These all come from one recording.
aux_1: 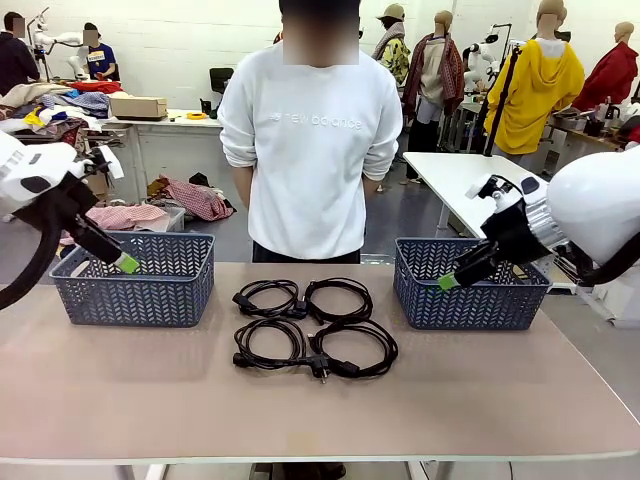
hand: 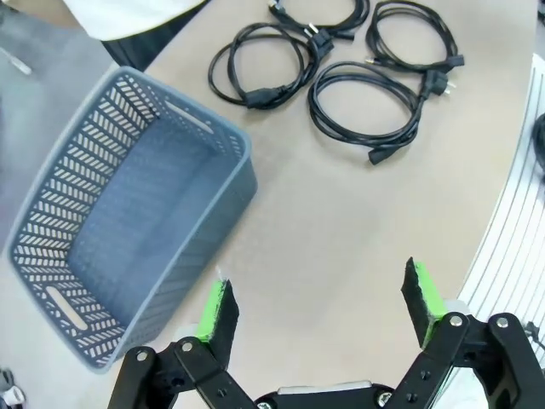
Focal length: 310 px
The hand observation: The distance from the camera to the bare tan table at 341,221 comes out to 39 centimetres.
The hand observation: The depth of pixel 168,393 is 9 centimetres.
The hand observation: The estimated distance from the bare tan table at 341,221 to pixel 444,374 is 33 centimetres.
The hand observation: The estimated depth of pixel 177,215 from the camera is 41 centimetres.
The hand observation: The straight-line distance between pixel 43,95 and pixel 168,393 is 238 centimetres.
